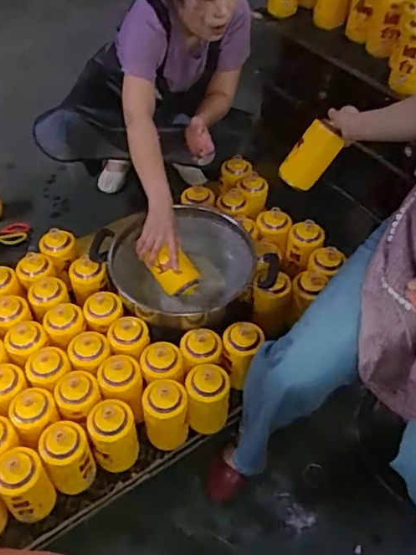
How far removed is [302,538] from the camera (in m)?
1.23

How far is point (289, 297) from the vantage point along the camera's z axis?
4.335 feet

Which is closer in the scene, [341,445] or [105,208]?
[341,445]

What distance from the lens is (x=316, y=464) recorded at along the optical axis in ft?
4.24

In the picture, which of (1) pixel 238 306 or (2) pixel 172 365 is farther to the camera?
(1) pixel 238 306

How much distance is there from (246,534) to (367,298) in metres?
0.60

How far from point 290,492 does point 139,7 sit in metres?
1.30

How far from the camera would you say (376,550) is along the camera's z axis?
1160 mm

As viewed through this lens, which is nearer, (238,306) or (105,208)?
(238,306)

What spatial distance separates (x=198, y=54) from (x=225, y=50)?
0.08m

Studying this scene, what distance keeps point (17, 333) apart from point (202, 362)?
1.327 ft

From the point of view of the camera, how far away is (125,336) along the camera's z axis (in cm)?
121.1

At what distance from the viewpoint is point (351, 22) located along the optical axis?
65.21 inches

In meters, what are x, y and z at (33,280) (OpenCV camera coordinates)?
(-0.417, 0.006, 1.302)

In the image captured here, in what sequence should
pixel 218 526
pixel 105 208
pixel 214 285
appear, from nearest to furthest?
pixel 218 526 < pixel 214 285 < pixel 105 208

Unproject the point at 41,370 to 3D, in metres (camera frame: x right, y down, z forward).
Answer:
(-0.341, 0.190, 1.124)

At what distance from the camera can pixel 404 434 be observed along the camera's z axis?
2.602 feet

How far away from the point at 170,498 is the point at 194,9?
1.18 m

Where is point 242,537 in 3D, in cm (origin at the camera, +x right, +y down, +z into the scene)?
(7.2, 54.8, 118.8)

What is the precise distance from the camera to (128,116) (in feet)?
4.87

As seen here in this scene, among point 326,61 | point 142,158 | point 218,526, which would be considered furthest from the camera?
point 326,61

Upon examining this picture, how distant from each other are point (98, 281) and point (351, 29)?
1094 millimetres

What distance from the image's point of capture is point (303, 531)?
4.066 ft
